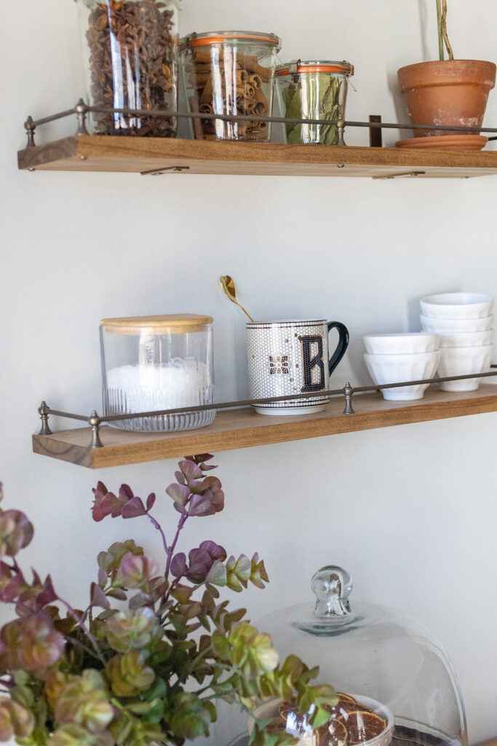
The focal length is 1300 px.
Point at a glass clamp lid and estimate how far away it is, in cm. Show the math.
Pixel: (231, 38)
Edge pixels: (183, 39), (280, 38)
Span in the image = √((280 − 183)² + (39 − 38)²) = 97 px
Physical span ≈ 10.2 cm
Depth = focal length × physical span / span in the image = 1300 × 10.2 / 97 = 136.7 cm
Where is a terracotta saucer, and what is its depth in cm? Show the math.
Pixel: (445, 143)
Edge pixels: (395, 143), (487, 142)
Span in the image = √((487 − 395)² + (143 − 142)²) = 92 px
Physical span ≈ 11.0 cm
Depth = focal length × physical span / span in the image = 1300 × 11.0 / 92 = 155.4 cm
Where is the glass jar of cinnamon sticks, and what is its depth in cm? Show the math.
Pixel: (230, 82)
Edge pixels: (226, 31), (235, 140)
Span in the image = √((235 − 226)² + (140 − 31)²) = 109 px
Physical span ≈ 11.4 cm
Depth = focal length × physical span / span in the image = 1300 × 11.4 / 109 = 136.0 cm
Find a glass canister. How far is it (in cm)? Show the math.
Pixel: (158, 370)
Edge pixels: (126, 317), (192, 428)
Span in the image = √((192 − 126)² + (428 − 317)²) = 129 px
Physical span ≈ 13.3 cm
Depth = focal length × physical span / span in the image = 1300 × 13.3 / 129 = 134.0 cm
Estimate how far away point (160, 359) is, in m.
1.348
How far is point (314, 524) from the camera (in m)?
1.616
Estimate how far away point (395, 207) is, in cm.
166.1
